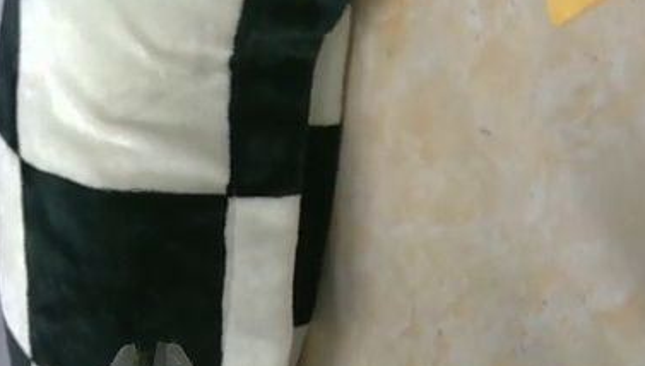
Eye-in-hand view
How far is pixel (x=19, y=202) from me, looking through this camera? Use centimeters. Just the number. Answer: 46.6
Which is closer to where the photo was taken from, pixel (x=597, y=312) or pixel (x=283, y=250)? Answer: pixel (x=597, y=312)
Depth-wise, pixel (x=166, y=144) or pixel (x=579, y=94): which comes first? Answer: pixel (x=579, y=94)
In this picture, how far from the camera is pixel (x=242, y=11)? Use centimeters. Just the number. Answer: 39.1
Check whether the distance from the camera to pixel (x=548, y=69) exceeds 90 cm. Answer: no
What's the distance between pixel (x=242, y=11) and pixel (x=579, y=94)? Use centimeters. Just the number. Answer: 16.5
